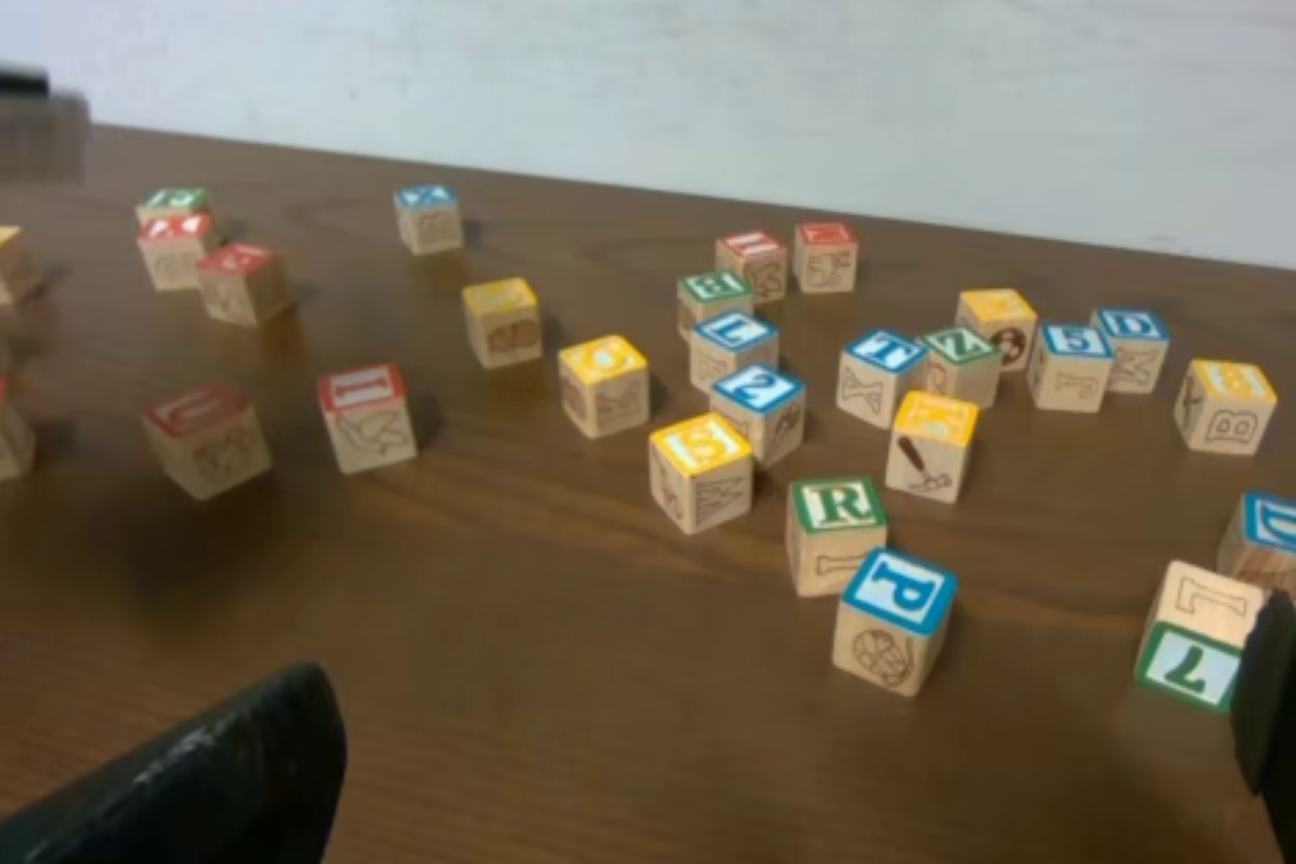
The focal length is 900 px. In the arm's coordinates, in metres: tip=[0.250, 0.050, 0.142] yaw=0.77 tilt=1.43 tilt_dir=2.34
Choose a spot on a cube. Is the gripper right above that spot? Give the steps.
Cube: at (895, 601)
Spot straight below the gripper: below the picture
Error right in the picture ~ 0.038 m
Error up in the picture ~ 0.141 m
Picture right, in the arm's axes = (cos(yaw), sin(yaw)) = (cos(0.77), sin(0.77)) = (0.718, 0.696)
Picture up, in the arm's axes = (-sin(yaw), cos(yaw)) = (-0.696, 0.718)
Move = error right * picture right + error up * picture up = 0.038 * (0.718, 0.696) + 0.141 * (-0.696, 0.718) = (-0.071, 0.128) m
New position = tip + move = (0.250, 0.050) + (-0.071, 0.128) = (0.179, 0.178) m
Distance to move = sqrt((-0.071)**2 + 0.128**2) = 0.146 m
Lined up (within 0.02 m)? 0.146 >= 0.02, so no
